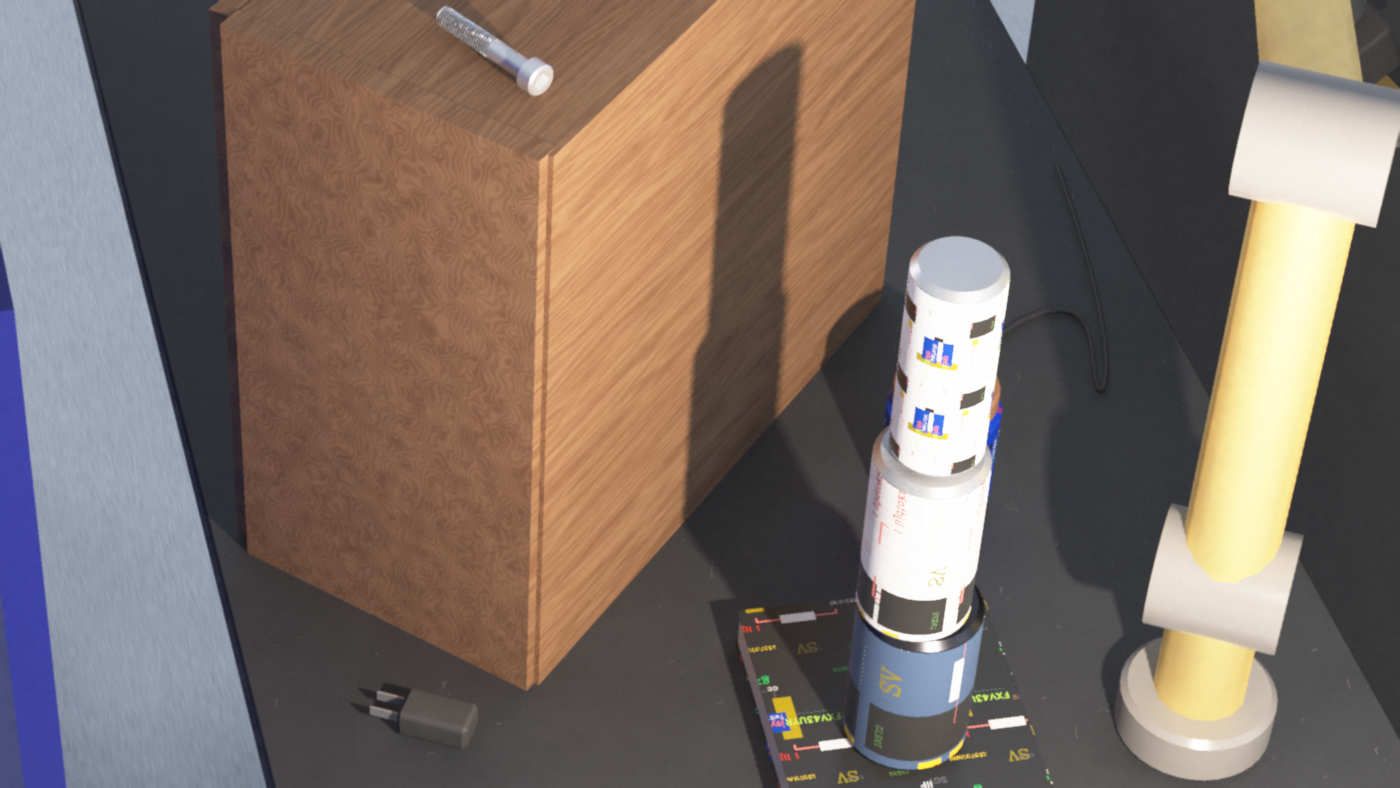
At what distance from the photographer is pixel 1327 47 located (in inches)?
75.64

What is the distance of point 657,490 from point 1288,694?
410mm

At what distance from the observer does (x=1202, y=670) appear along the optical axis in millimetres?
2081

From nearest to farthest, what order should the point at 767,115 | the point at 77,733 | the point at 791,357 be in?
the point at 767,115
the point at 791,357
the point at 77,733

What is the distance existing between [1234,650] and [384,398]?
0.52 metres

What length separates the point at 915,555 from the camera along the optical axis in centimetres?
195.3

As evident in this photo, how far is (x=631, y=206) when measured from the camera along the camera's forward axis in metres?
1.99

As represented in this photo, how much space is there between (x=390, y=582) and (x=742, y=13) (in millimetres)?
419

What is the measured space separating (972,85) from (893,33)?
374 mm

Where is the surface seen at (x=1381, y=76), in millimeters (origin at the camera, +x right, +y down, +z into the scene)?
(462, -215, 2393)

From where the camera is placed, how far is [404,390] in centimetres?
204.0

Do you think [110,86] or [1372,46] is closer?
[1372,46]

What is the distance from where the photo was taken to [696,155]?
2041mm

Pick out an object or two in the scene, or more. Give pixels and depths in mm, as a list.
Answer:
- bolt [498,52]: 1912 mm
- can [920,546]: 1948 mm

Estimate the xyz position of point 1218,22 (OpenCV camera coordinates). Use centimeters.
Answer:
(41.4, -29.7, 281.8)

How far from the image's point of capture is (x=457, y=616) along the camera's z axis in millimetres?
2141

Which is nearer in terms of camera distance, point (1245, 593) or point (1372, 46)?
point (1245, 593)

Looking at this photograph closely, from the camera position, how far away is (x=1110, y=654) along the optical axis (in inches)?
86.39
